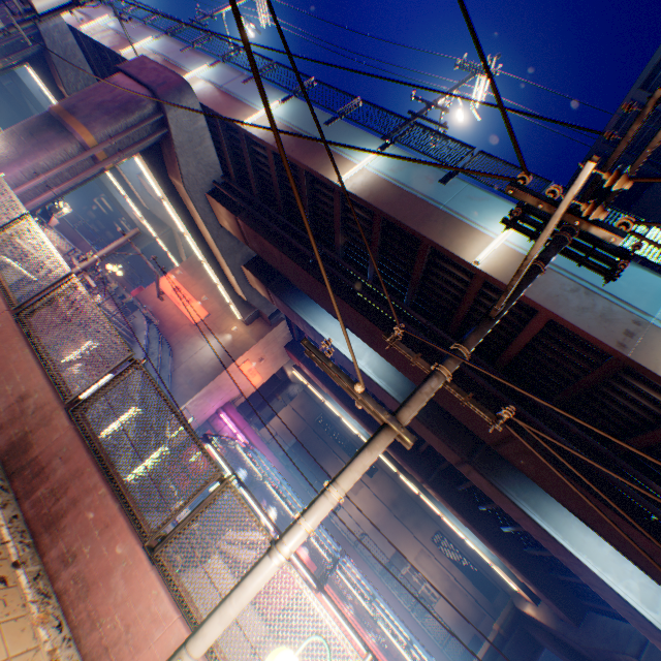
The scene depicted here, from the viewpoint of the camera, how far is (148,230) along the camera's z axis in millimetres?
52656

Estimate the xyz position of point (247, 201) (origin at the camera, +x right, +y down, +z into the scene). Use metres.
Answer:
(-3.92, -6.06, 15.59)

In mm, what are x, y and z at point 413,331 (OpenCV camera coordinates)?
(2812, 17, 11180)

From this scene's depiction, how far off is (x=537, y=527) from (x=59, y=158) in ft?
75.8

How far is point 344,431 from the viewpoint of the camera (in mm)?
47312

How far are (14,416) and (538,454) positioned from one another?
7.34m

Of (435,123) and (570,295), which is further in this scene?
(435,123)

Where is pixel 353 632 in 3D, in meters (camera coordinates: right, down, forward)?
(0.75, 9.70, 10.62)

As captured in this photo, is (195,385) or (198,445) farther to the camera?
(195,385)

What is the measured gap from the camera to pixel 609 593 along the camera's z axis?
12.5 metres

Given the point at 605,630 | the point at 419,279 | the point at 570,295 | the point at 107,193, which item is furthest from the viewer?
the point at 107,193

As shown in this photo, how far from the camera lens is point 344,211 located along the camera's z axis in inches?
456

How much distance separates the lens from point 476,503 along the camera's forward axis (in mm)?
23219

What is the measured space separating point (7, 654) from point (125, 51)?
22537mm

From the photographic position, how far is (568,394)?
8.87 meters

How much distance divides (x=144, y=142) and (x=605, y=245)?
15.5 meters

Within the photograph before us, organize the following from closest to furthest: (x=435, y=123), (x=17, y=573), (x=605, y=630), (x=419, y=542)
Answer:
1. (x=17, y=573)
2. (x=435, y=123)
3. (x=605, y=630)
4. (x=419, y=542)

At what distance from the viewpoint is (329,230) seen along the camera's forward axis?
13188mm

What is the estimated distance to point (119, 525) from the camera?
4.19m

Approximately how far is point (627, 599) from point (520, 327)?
37.2ft

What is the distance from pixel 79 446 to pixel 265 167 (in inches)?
487

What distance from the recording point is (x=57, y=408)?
504cm

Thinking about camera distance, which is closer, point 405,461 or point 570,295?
point 570,295
